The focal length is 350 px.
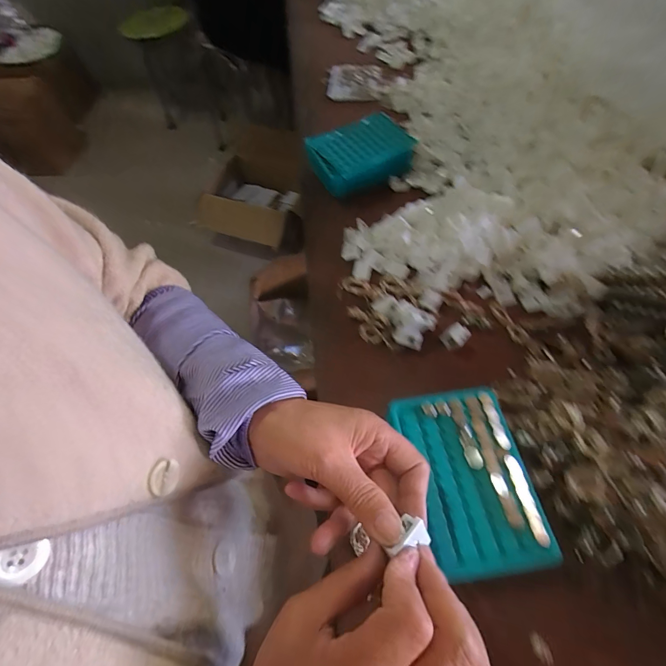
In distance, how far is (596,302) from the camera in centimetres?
39.1

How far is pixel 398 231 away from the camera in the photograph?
1.419ft

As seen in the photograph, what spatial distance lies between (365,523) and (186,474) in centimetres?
12.9

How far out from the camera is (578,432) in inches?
11.51

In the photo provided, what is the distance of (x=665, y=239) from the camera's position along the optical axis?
401 mm

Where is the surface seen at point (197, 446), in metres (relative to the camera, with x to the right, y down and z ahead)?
(-0.098, 0.082, 0.254)

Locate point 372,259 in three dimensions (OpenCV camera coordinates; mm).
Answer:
(50, -92, 444)

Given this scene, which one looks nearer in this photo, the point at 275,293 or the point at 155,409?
the point at 155,409

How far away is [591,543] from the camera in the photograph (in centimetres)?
27.4

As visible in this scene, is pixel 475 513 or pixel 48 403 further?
pixel 475 513

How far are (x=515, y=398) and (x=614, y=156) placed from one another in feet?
1.14

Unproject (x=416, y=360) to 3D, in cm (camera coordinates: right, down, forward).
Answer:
(8.9, 3.0, 37.9)

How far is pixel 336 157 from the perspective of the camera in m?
0.52

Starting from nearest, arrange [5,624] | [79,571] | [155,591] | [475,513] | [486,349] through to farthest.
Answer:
[5,624] < [79,571] < [155,591] < [475,513] < [486,349]

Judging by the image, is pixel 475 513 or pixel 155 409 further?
pixel 475 513

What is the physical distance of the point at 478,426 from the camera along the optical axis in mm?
305

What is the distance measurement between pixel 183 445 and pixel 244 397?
0.173 ft

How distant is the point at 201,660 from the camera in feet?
0.69

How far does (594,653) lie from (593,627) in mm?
15

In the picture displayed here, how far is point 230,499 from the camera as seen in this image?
30.0cm

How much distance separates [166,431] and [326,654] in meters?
0.15

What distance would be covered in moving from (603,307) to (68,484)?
0.49 m

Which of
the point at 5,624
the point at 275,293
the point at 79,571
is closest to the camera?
the point at 5,624
